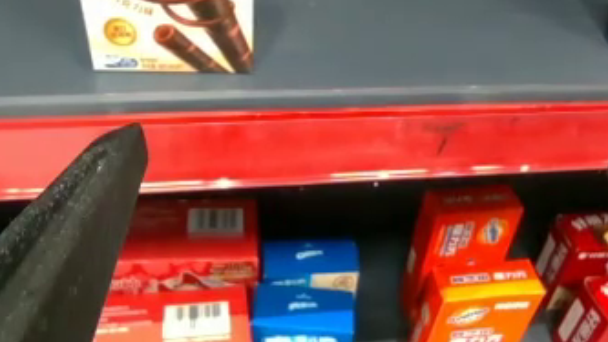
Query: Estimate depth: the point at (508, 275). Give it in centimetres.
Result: Seen from the camera, the point at (508, 275) lies at a depth of 56.7 centimetres.
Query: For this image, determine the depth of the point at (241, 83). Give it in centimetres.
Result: Seen from the camera, the point at (241, 83) lies at a depth of 32.1 centimetres.
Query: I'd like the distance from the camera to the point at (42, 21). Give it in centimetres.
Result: The distance between the lens and the point at (42, 21) is 35.6 centimetres.
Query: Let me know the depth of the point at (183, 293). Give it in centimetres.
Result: The point at (183, 293) lies at roughly 55.4 centimetres from the camera.
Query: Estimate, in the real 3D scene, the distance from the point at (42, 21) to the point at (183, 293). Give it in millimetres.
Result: The distance of the point at (42, 21) from the point at (183, 293) is about 285 millimetres.
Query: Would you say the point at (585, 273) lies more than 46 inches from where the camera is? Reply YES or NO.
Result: NO.
